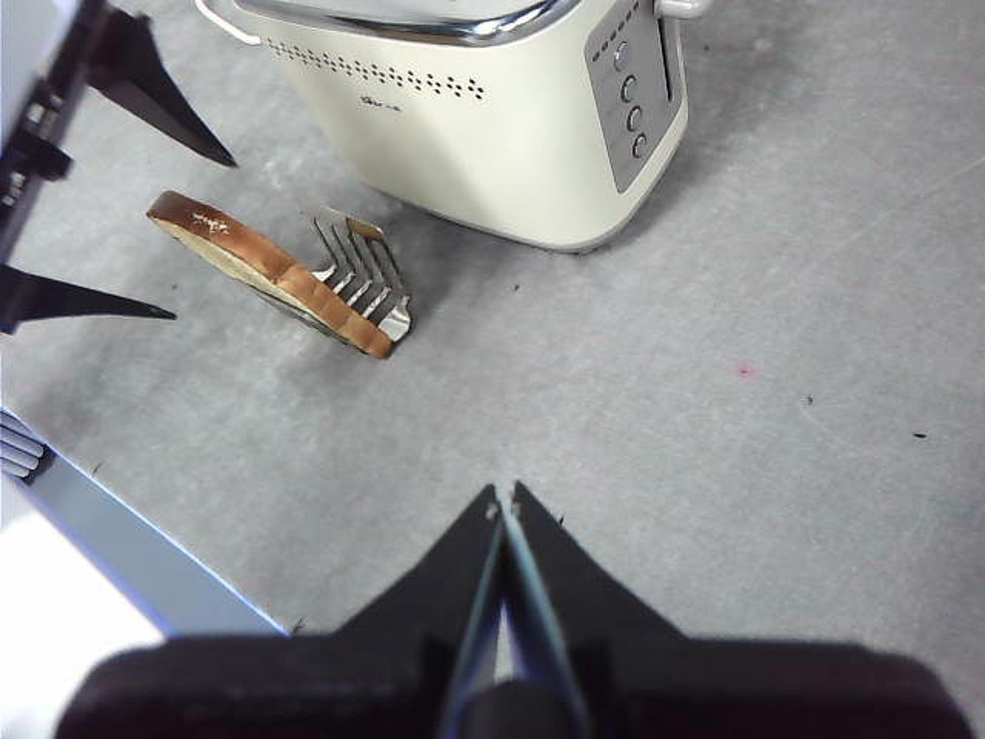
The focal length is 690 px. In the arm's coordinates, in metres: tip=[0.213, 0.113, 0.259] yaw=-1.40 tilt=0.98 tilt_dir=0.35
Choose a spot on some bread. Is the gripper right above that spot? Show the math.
Bread: at (217, 237)
Going straight down, the gripper lands at: (634, 716)
Offset right in the picture ≈ -0.180 m
Offset up in the picture ≈ 0.210 m
Picture right, in the arm's axes = (cos(yaw), sin(yaw)) = (cos(-1.40), sin(-1.40)) = (0.170, -0.985)
Picture up, in the arm's axes = (-sin(yaw), cos(yaw)) = (0.985, 0.170)
Move = offset right × picture right + offset up × picture up = -0.180 × (0.170, -0.985) + 0.210 × (0.985, 0.170) = (0.176, 0.213) m
Target = tip + move = (0.213, 0.113) + (0.176, 0.213) = (0.389, 0.326) m
Distance to move = √(0.176² + 0.213²) = 0.276 m
Lined up (within 0.02 m)? 0.276 ≥ 0.02, so no
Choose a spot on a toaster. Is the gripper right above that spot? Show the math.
Toaster: at (525, 119)
Going straight down, the gripper lands at: (634, 716)
Offset right in the picture ≈ -0.017 m
Offset up in the picture ≈ 0.258 m
Picture right, in the arm's axes = (cos(yaw), sin(yaw)) = (cos(-1.40), sin(-1.40)) = (0.170, -0.985)
Picture up, in the arm's axes = (-sin(yaw), cos(yaw)) = (0.985, 0.170)
Move = offset right × picture right + offset up × picture up = -0.017 × (0.170, -0.985) + 0.258 × (0.985, 0.170) = (0.251, 0.061) m
Target = tip + move = (0.213, 0.113) + (0.251, 0.061) = (0.464, 0.174) m
Distance to move = √(0.251² + 0.061²) = 0.258 m
Lined up (within 0.02 m)? 0.258 ≥ 0.02, so no
